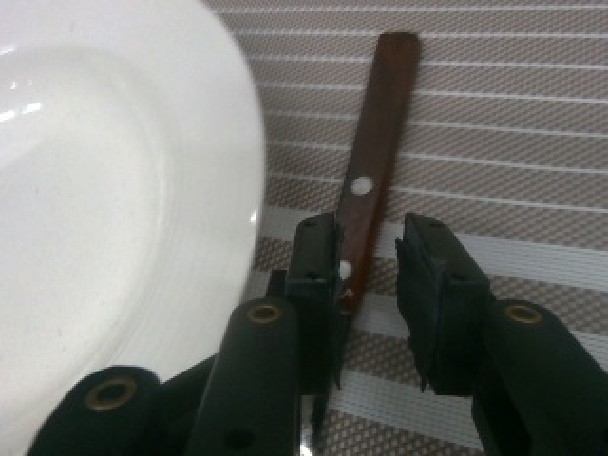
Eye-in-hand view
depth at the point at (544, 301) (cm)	10.6
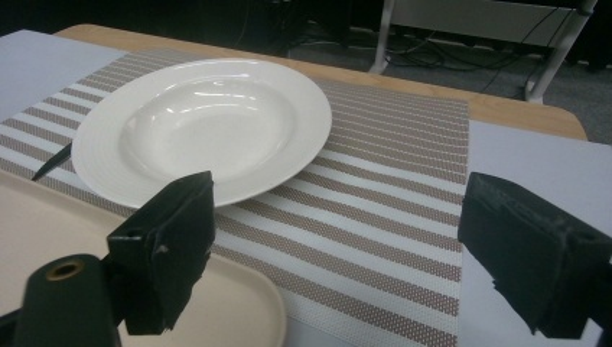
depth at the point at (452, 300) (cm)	19.1
